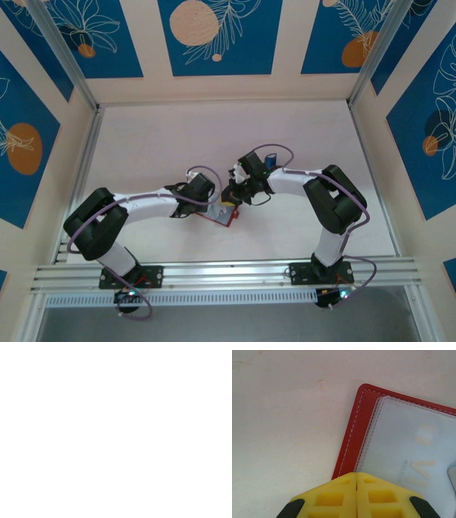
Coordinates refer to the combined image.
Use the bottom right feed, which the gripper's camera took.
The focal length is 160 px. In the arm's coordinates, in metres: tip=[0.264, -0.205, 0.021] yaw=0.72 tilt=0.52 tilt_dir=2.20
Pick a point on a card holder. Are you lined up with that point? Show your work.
Card holder: pixel (358, 428)
Going straight down, the gripper lands at: (356, 477)
Error right in the image ≈ 0.002 m
Error up in the image ≈ 0.029 m
Image right, in the arm's axes = (cos(yaw), sin(yaw)) = (cos(0.72), sin(0.72)) = (0.752, 0.659)
Image up, in the arm's axes = (-sin(yaw), cos(yaw)) = (-0.659, 0.752)
Move = error right × image right + error up × image up = 0.002 × (0.752, 0.659) + 0.029 × (-0.659, 0.752) = (-0.018, 0.023) m
Target = tip + move = (0.264, -0.205) + (-0.018, 0.023) = (0.246, -0.182) m
Distance to move = √((-0.018)² + 0.023²) = 0.029 m
Lined up (within 0.02 m)? 0.029 ≥ 0.02, so no
